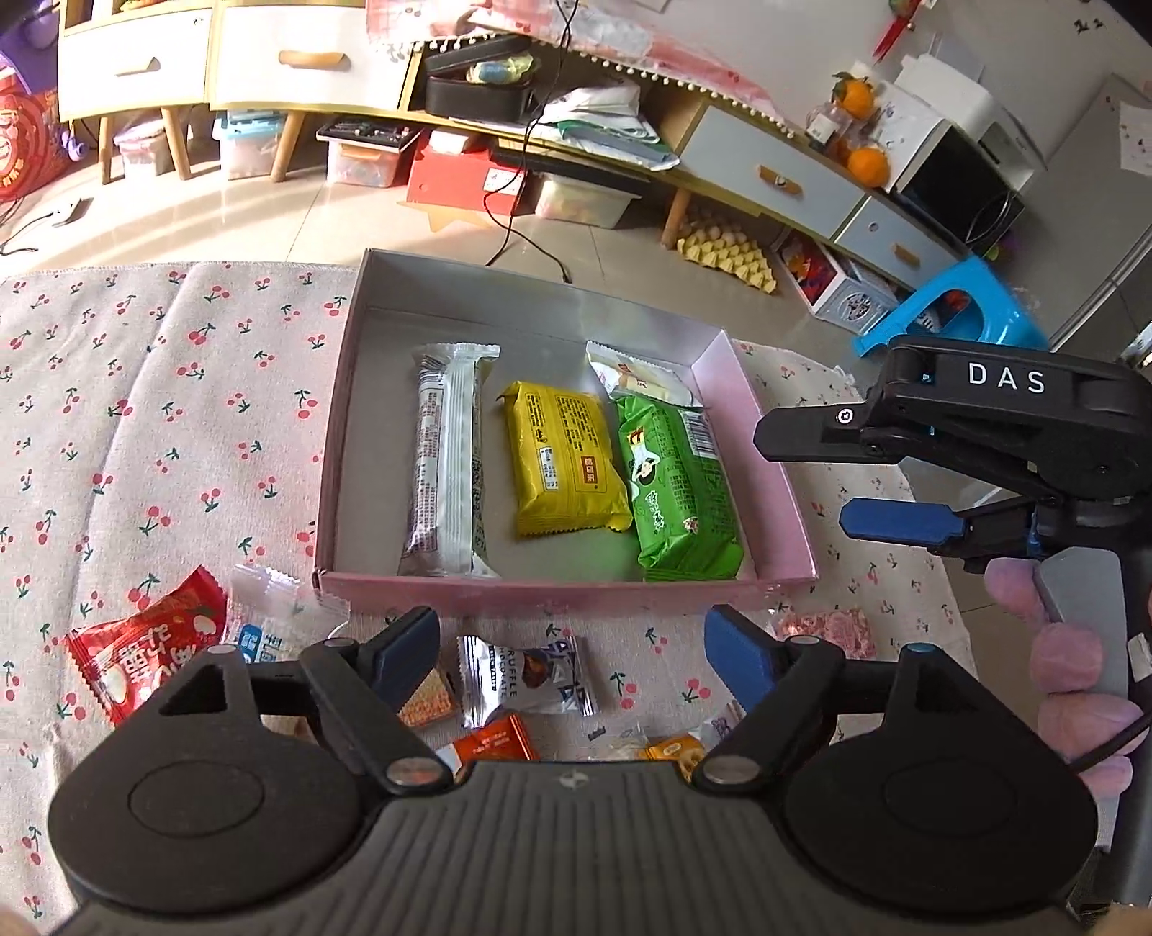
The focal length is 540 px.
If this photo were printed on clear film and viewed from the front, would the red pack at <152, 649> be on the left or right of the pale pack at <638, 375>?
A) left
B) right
A
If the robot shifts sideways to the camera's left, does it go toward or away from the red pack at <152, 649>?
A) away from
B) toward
B
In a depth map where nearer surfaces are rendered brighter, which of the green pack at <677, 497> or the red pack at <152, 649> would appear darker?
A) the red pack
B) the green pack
B
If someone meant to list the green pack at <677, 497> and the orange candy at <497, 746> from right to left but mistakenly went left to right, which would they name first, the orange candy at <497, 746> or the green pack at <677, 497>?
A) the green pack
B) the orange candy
B
